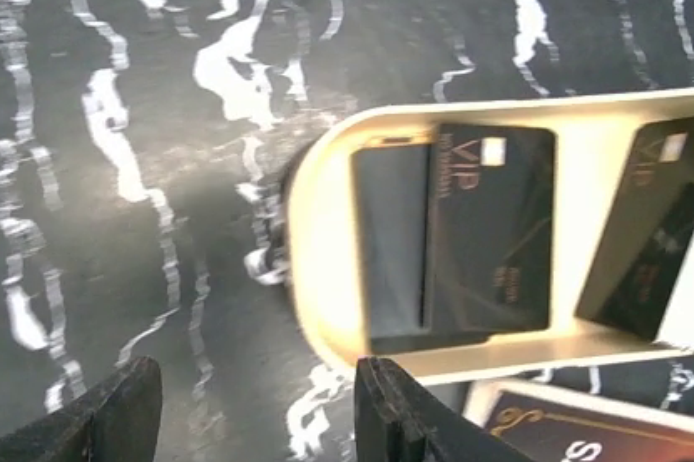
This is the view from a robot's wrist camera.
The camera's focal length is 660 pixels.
Prompt: What distance is the tan curved stand from the camera at?
Response: 27.8 centimetres

Prompt: The dark card at 489,171 — depth?
Response: 27.0 centimetres

Prompt: Measure the dark card at 489,171 for me, longest side.
Response: 8.3 centimetres

